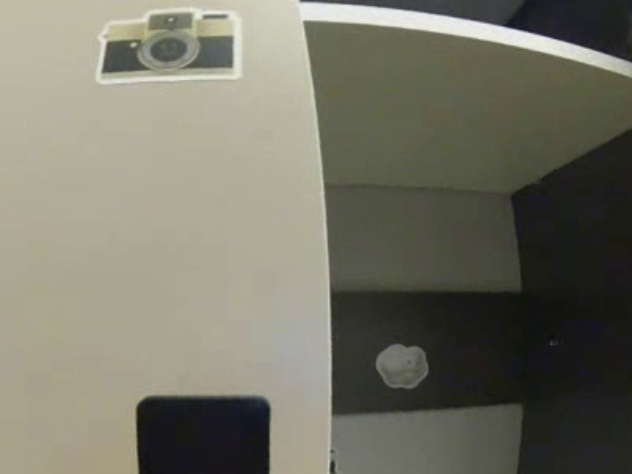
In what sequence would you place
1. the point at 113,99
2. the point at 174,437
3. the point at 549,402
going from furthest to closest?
the point at 549,402 > the point at 113,99 > the point at 174,437

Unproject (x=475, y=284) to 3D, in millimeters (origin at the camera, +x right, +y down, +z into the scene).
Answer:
(161, 47, 484)

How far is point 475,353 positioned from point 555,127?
25.3cm

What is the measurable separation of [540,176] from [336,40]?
287mm

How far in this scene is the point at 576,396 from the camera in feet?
1.21

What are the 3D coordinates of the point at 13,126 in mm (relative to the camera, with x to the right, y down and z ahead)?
(-103, -51, 153)

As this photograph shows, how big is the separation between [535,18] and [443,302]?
32.8cm

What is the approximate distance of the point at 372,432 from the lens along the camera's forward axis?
43.6 cm

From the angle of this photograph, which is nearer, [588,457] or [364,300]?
[588,457]

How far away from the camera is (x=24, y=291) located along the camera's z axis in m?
0.14

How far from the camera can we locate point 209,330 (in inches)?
5.66

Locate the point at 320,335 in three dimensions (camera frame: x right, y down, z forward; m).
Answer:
(0.002, 0.033, 0.148)

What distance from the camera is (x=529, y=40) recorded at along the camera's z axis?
0.825 feet

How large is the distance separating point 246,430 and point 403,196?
1.373ft

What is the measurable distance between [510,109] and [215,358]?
29.0cm

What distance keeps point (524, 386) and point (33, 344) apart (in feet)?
1.50

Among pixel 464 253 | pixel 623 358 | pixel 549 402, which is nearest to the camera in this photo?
pixel 623 358

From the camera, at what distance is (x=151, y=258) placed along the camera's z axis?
14.7 cm

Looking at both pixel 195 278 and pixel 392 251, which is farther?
pixel 392 251

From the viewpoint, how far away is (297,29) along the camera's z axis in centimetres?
18.1

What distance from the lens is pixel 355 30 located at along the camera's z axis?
0.799 ft

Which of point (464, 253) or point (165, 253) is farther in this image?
point (464, 253)

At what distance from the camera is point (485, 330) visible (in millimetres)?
473
